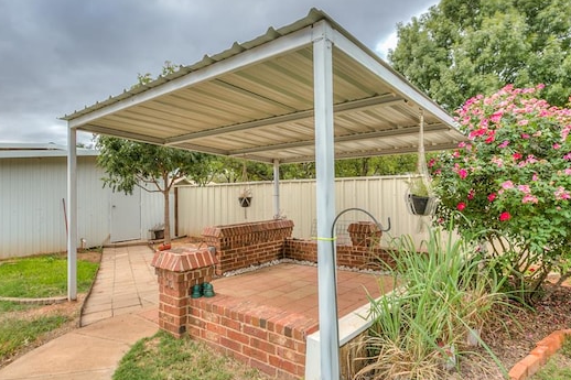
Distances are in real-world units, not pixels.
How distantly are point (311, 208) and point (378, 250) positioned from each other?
10.2 feet

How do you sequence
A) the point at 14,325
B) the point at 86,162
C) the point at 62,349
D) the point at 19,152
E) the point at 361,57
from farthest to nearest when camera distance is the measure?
1. the point at 86,162
2. the point at 19,152
3. the point at 14,325
4. the point at 62,349
5. the point at 361,57

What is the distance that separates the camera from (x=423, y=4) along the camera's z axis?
11.8 metres

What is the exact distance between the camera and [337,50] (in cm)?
229

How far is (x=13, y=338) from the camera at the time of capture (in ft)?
11.2

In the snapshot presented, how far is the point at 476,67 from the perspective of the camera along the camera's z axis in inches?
382

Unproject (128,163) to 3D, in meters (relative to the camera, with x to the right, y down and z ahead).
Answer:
(-3.92, -0.66, 8.13)

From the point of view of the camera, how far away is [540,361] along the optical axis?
2.64 meters

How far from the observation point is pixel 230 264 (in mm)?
5306

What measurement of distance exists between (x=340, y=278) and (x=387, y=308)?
251 cm

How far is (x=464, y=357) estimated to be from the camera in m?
2.73

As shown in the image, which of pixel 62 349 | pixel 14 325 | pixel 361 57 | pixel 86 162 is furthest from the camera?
pixel 86 162

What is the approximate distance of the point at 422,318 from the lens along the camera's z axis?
2.36 m

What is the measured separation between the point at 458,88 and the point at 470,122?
656cm

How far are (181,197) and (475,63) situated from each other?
34.5ft

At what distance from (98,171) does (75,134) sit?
5.84 m

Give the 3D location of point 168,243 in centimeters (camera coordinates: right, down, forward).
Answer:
(-320, 147, 892)

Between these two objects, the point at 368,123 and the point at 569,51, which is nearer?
the point at 368,123

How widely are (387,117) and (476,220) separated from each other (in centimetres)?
166

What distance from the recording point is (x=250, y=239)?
568 centimetres

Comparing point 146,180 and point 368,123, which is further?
point 146,180

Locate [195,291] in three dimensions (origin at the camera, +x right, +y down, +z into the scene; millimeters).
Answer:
(-915, 1033, 3335)

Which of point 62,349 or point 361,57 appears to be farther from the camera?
point 62,349
